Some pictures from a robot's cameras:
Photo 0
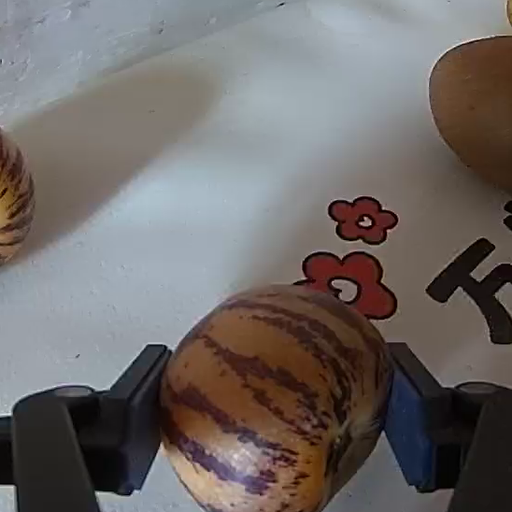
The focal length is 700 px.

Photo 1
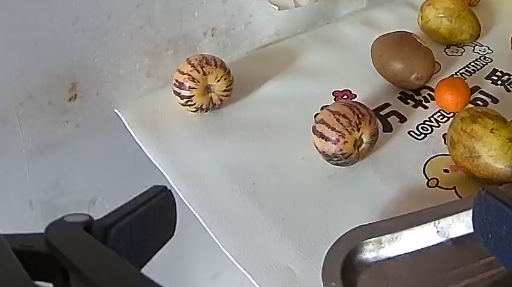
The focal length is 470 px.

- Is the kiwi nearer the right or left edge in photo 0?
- right
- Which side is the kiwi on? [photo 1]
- right
